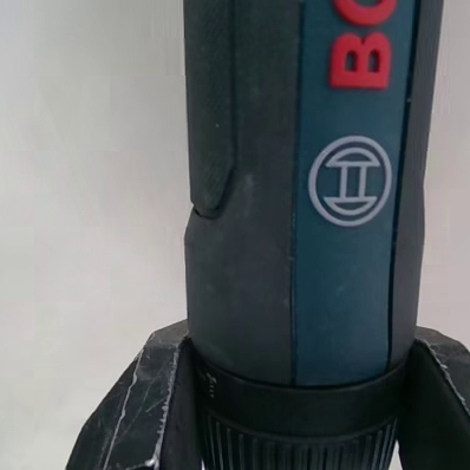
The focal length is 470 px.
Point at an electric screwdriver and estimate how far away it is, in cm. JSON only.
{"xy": [309, 91], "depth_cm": 5.8}
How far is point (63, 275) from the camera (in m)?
0.123
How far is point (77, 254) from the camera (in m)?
0.120
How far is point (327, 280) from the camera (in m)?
0.064
